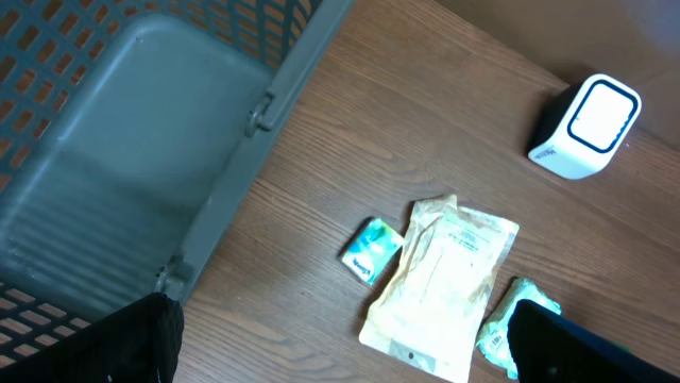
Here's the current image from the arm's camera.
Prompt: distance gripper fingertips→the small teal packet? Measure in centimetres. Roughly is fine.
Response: roughly 35 centimetres

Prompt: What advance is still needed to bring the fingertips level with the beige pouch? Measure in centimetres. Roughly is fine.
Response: roughly 25 centimetres

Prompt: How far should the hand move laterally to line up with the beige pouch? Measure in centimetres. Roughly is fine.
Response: 11 centimetres to the right

